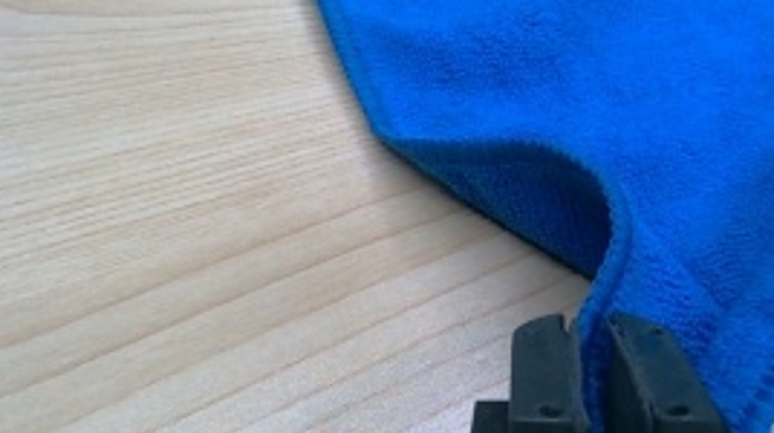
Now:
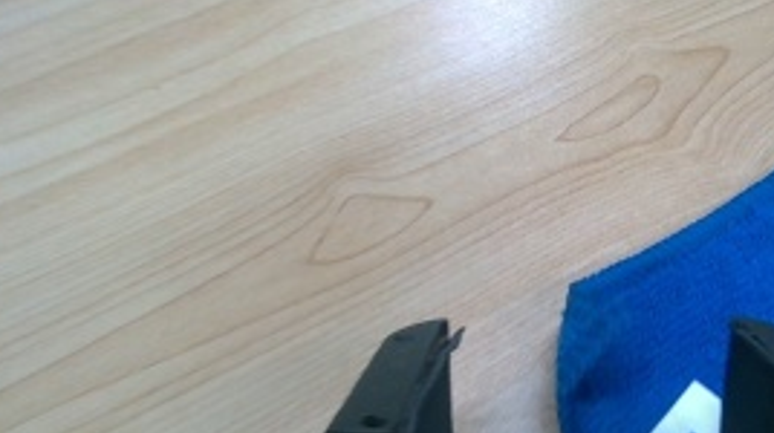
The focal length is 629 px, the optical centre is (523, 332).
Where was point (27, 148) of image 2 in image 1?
out of view
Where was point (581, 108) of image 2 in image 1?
out of view
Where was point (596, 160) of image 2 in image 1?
out of view
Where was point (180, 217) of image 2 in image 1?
out of view
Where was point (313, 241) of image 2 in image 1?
out of view
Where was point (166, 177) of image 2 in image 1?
out of view
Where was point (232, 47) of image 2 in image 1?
out of view
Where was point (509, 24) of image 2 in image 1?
out of view
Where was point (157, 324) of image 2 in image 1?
out of view
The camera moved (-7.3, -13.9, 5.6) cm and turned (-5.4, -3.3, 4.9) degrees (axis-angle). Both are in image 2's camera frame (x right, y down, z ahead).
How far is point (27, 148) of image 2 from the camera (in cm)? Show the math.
Same point in image 1: out of view, so can't triangulate
Depth by eye ≈ 14.9 cm
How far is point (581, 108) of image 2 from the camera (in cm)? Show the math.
Same point in image 1: out of view, so can't triangulate
Depth by eye ≈ 16.7 cm
